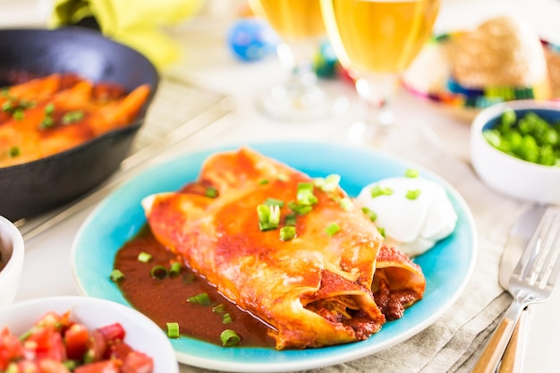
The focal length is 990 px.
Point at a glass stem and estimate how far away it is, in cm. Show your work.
Location: (377, 100)
Edge pixels: (377, 73), (378, 131)
Size in the image = sqrt((378 - 377)^2 + (131 - 73)^2) = 58 px
True size ≈ 4.4 cm
Distance from the camera = focal length * true size / size in the image = 990 * 4.4 / 58 = 75.1 cm
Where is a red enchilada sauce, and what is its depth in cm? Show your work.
Location: (177, 296)
Edge pixels: (116, 255), (272, 346)
Size in the image = sqrt((272 - 116)^2 + (346 - 255)^2) = 181 px
True size ≈ 10.0 cm
Distance from the camera = focal length * true size / size in the image = 990 * 10.0 / 181 = 54.7 cm
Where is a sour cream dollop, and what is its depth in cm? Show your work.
Location: (410, 212)
Edge pixels: (362, 189), (452, 232)
Size in the image = sqrt((452 - 362)^2 + (232 - 189)^2) = 100 px
True size ≈ 5.9 cm
Distance from the camera = focal length * true size / size in the image = 990 * 5.9 / 100 = 58.4 cm
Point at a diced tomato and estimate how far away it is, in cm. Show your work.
Location: (44, 344)
Edge pixels: (23, 343), (63, 346)
Size in the image = sqrt((63 - 23)^2 + (346 - 343)^2) = 40 px
True size ≈ 1.8 cm
Distance from the camera = focal length * true size / size in the image = 990 * 1.8 / 40 = 44.5 cm
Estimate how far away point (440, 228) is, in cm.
57.8
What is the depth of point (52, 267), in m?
0.604
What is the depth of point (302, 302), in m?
0.512
